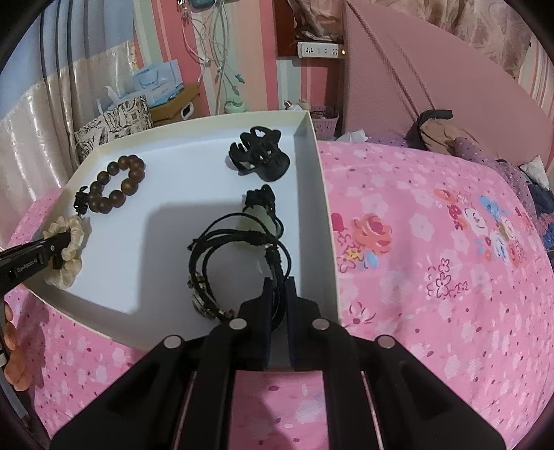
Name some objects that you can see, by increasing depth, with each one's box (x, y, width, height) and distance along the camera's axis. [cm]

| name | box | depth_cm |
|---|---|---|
| white box | [25, 111, 313, 239] | 13.8 |
| black cord bracelet | [188, 209, 104, 121] | 14.0 |
| black hair claw clip | [229, 126, 61, 56] | 17.7 |
| brown bead bracelet | [87, 154, 58, 60] | 17.9 |
| brown cardboard box | [150, 85, 50, 41] | 52.0 |
| white power strip | [297, 42, 42, 16] | 54.2 |
| pink plastic basket | [311, 106, 28, 34] | 72.5 |

